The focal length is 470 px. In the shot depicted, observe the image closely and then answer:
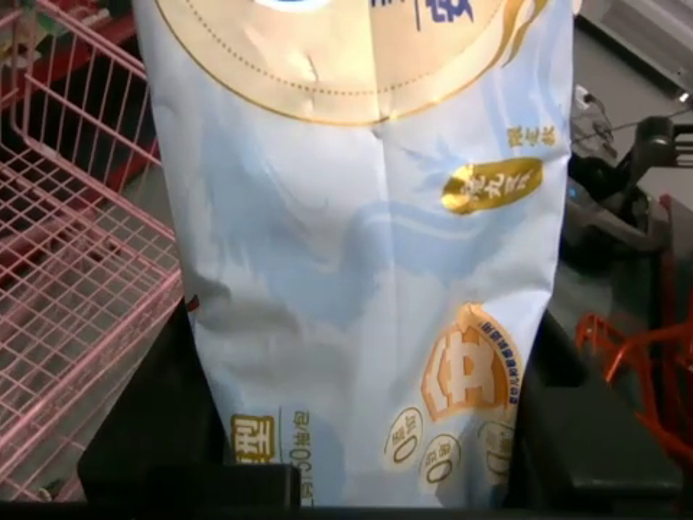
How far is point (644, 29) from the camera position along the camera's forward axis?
8.042 feet

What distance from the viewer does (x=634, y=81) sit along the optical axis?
252.6 centimetres

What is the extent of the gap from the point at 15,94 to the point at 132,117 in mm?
412

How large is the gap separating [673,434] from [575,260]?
1.868ft

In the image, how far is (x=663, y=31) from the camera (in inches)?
94.98

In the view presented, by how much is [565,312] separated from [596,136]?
0.904 m

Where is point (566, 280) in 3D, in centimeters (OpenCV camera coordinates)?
(69.5, 6.8, 158.0)

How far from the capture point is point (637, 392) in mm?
1326

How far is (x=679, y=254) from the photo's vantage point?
1.667m

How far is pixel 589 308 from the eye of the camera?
1.543 meters

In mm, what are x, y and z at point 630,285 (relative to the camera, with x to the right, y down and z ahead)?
(927, 84, 1646)

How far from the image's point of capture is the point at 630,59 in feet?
8.394

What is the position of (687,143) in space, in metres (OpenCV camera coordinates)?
(0.986, -0.338, 1.466)

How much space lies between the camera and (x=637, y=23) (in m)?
2.454

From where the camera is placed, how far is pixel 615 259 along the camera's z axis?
63.25 inches

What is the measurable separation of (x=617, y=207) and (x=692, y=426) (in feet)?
2.201
